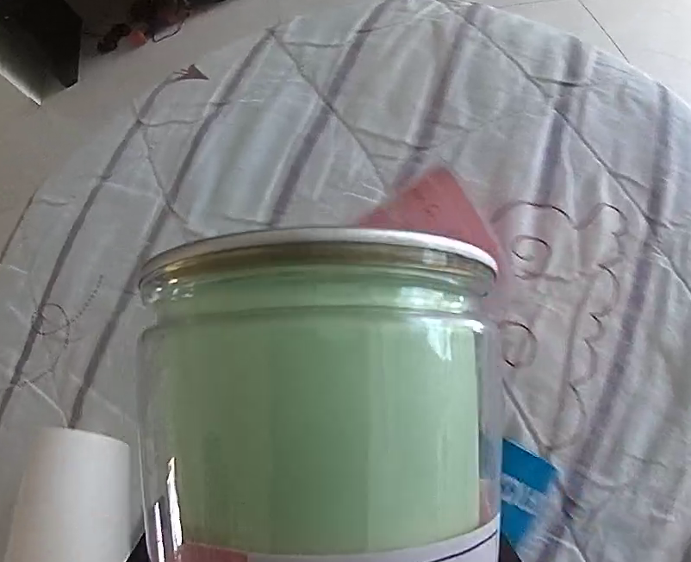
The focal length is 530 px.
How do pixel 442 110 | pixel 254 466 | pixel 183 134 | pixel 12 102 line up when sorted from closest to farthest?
pixel 254 466, pixel 442 110, pixel 183 134, pixel 12 102

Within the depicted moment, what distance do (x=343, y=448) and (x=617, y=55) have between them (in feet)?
4.65

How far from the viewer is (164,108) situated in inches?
13.18

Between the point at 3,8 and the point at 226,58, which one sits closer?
the point at 226,58

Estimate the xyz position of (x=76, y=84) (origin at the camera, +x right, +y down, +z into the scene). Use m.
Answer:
(-0.848, -0.694, 1.506)

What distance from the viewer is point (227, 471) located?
7.2 cm

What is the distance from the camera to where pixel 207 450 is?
0.241ft

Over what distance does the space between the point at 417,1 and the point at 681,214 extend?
216 millimetres

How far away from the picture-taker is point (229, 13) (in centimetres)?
144.1

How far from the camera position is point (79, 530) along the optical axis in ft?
0.64

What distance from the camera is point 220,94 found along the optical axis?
1.072ft

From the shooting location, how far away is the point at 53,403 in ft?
0.90

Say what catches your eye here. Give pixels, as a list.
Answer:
- clear cookie jar (324, 506)

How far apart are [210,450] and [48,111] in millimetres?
1808

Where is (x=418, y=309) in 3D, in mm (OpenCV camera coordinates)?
(11, 4, 79)

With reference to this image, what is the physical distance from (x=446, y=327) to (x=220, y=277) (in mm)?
35

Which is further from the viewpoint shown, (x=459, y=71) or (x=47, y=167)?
(x=47, y=167)

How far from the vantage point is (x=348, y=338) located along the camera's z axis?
74mm
